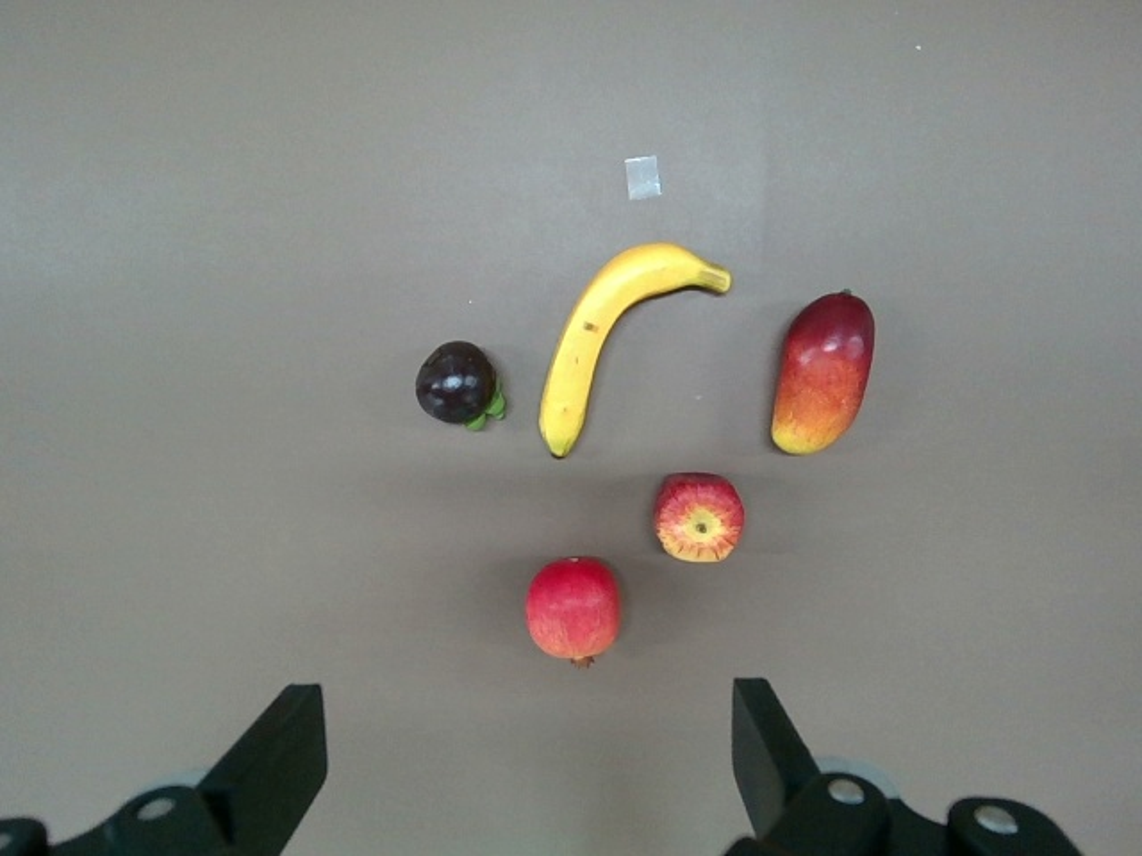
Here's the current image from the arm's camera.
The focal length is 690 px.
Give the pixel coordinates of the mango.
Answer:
(825, 373)
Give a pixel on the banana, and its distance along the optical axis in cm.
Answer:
(591, 329), 50.7 centimeters
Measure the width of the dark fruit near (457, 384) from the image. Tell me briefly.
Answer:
Around 5.6 centimeters across.
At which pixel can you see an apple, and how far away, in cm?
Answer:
(700, 519), 50.2 centimeters
